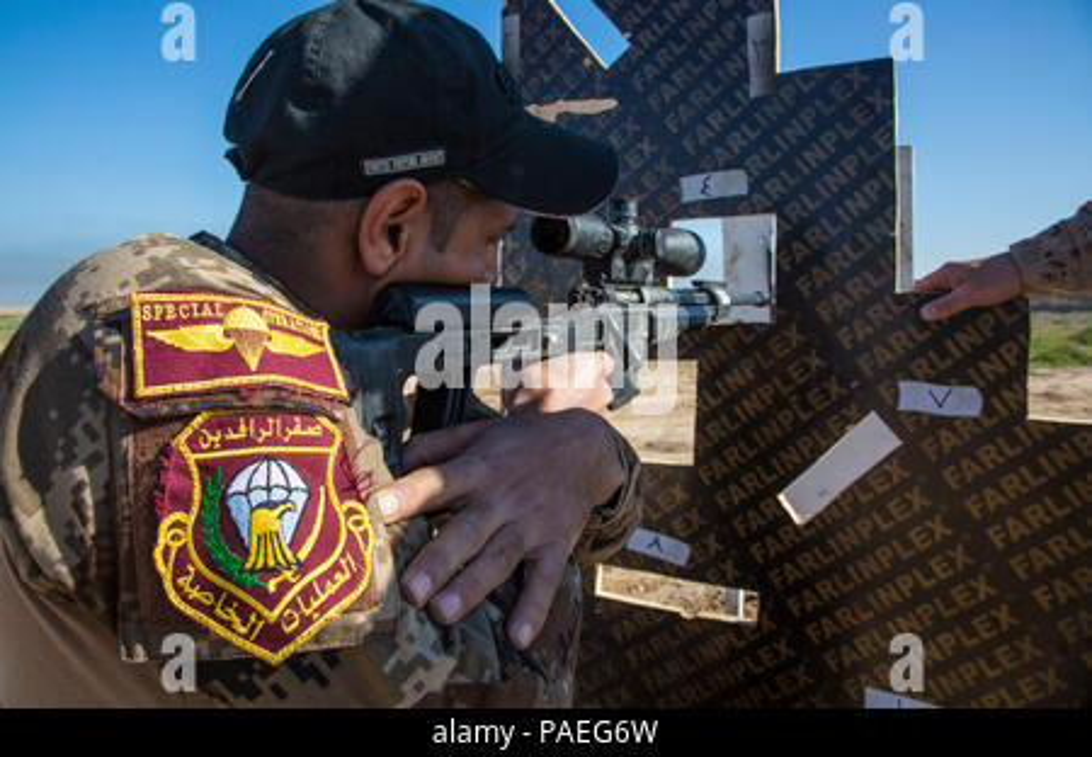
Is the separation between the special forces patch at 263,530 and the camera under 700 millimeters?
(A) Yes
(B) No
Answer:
(A)
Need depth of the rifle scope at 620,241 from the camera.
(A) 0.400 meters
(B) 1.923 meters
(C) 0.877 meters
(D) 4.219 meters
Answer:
(C)
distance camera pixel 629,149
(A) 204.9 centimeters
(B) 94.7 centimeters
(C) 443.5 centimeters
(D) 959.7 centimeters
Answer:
(B)
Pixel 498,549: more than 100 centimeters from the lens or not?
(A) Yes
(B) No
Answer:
(B)
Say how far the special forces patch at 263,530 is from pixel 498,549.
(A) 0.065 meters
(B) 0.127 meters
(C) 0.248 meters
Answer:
(B)
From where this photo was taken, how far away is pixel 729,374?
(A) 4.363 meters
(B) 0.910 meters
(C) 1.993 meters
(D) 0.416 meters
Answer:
(B)
